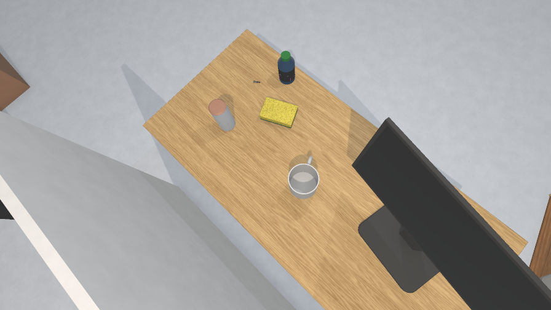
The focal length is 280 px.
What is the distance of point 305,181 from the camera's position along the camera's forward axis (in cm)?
86.6

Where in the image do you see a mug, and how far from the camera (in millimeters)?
(303, 180), 867 millimeters

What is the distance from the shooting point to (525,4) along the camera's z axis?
1676mm

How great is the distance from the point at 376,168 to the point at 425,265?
360mm

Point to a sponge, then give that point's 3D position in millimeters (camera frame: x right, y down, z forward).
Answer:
(278,112), at (11, -138, 911)

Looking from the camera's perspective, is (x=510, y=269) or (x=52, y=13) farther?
(x=52, y=13)

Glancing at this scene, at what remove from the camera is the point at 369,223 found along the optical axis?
0.811 m

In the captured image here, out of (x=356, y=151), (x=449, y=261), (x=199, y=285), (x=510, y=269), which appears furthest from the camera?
(x=356, y=151)

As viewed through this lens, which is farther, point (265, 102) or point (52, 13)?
point (52, 13)

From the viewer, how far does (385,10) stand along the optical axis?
174.1 cm

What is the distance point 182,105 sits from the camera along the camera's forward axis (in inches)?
38.49

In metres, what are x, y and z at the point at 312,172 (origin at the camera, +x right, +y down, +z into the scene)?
(0.109, 0.052, 0.834)

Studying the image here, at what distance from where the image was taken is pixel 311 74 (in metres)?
1.655

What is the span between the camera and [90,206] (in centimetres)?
57.6

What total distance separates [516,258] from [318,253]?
0.486 meters

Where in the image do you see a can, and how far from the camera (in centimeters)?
(222,114), 81.8 centimeters

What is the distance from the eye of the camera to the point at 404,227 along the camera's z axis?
69.8 centimetres

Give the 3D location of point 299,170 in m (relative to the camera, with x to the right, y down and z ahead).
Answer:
(0.072, 0.047, 0.850)

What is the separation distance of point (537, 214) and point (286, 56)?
144.3 centimetres

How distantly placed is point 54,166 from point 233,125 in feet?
1.575

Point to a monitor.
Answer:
[438,230]
